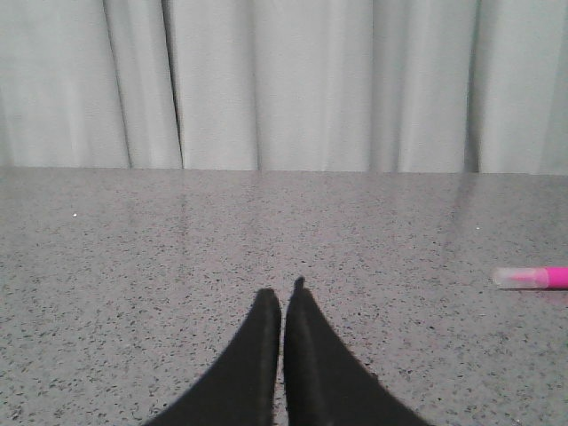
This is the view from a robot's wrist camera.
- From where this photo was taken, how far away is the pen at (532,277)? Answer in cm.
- Looks like 32.2 cm.
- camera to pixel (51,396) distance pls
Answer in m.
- The depth is 0.222 m.
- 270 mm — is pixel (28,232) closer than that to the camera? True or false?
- false
